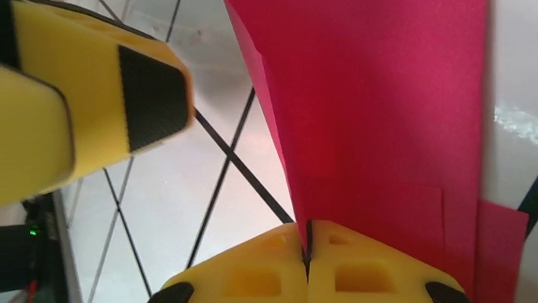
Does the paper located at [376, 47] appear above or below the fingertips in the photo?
Above
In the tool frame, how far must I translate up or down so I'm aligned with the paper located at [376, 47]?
Up 4.2 cm
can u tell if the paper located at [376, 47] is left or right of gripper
Right
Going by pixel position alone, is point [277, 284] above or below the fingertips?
Below
